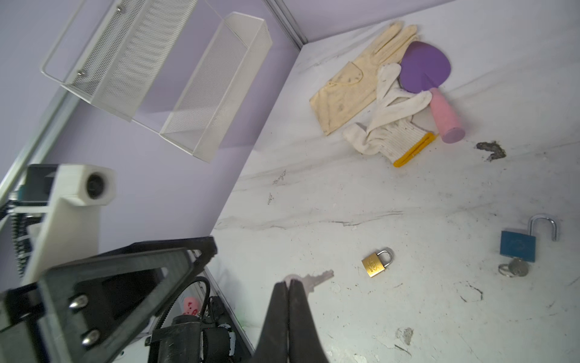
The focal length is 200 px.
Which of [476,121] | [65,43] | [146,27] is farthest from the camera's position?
[65,43]

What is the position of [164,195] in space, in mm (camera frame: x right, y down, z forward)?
(-332, 51, 554)

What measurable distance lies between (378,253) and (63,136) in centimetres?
62.3

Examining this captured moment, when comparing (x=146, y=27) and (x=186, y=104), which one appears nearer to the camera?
(x=146, y=27)

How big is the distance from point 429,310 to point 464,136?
0.698 feet

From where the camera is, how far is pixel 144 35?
0.342 meters

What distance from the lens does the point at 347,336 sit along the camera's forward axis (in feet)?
0.947

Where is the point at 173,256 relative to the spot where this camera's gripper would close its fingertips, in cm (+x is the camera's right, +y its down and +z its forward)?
(-7.6, 0.1, 4.5)

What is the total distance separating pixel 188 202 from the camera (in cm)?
59.7

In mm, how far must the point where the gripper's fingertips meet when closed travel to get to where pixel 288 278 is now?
320

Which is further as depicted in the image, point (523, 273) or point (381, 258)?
point (381, 258)

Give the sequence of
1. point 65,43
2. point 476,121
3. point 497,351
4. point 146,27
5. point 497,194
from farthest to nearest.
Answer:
point 65,43 > point 146,27 > point 476,121 > point 497,194 > point 497,351

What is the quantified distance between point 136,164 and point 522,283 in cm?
68.7

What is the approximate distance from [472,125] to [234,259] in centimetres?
51.6

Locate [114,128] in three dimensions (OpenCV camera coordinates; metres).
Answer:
(-0.387, -0.098, 0.455)

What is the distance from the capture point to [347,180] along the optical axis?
0.383 meters

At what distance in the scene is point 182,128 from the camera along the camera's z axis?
51.7cm

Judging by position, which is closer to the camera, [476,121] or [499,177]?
[499,177]

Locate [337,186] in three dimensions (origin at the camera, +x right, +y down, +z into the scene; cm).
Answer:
(9.9, 1.9, 39.3)

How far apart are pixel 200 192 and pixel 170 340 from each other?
1.175 ft

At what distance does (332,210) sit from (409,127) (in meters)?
0.185

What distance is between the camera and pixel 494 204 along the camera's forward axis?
24.4cm

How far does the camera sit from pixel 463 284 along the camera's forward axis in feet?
0.773

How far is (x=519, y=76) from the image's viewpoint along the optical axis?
274 millimetres

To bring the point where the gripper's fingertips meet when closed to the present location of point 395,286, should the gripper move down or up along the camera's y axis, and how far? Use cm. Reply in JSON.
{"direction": "down", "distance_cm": 9.0}

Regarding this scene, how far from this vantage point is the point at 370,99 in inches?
16.19

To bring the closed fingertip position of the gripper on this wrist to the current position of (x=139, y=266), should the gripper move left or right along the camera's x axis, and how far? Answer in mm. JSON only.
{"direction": "left", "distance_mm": 96}
